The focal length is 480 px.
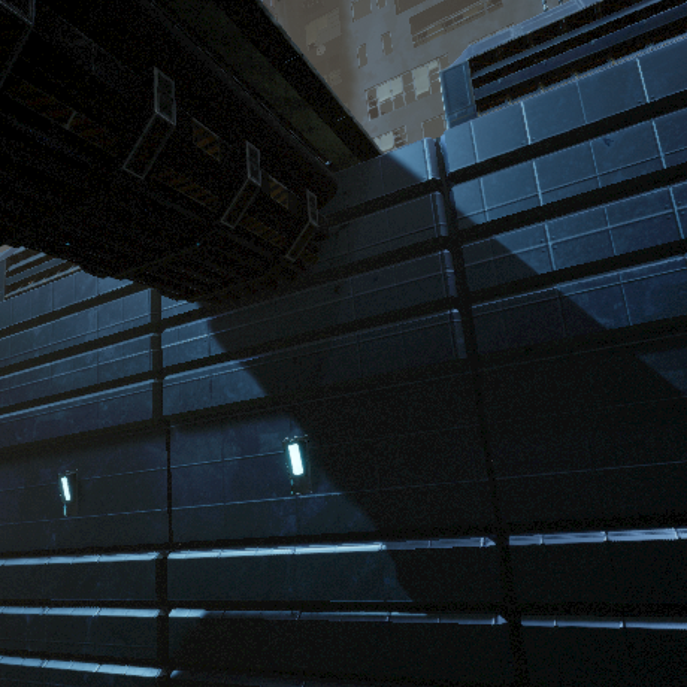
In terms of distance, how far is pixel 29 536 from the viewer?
431 inches

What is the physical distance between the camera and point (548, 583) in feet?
18.1

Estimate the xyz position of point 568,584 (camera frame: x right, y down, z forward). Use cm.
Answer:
(272, 292, 541)

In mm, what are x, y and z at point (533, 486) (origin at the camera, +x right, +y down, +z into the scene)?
(2514, 1883, 5990)

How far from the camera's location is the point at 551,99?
21.4 ft

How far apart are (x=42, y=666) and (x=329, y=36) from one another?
3057 cm

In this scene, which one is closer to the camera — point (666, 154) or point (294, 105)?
point (666, 154)

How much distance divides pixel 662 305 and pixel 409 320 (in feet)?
10.8

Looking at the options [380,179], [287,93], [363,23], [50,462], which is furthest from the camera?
[363,23]

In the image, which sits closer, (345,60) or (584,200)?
(584,200)

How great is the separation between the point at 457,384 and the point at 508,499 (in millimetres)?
1707

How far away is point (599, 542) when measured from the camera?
5.32 meters

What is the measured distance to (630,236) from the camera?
5712mm

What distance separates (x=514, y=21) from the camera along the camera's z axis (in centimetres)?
2250

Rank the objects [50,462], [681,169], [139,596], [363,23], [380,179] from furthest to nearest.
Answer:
[363,23]
[50,462]
[139,596]
[380,179]
[681,169]

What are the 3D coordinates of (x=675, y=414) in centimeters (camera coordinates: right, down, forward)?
(400, 86, 532)

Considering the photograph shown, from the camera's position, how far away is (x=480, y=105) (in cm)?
771

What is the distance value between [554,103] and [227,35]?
4316 mm

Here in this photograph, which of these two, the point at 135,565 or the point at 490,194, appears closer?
the point at 490,194

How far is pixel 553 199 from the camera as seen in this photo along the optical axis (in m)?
6.28

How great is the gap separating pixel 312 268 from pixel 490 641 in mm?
6013

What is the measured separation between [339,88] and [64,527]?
25.1 metres

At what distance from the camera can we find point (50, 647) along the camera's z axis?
31.9 feet
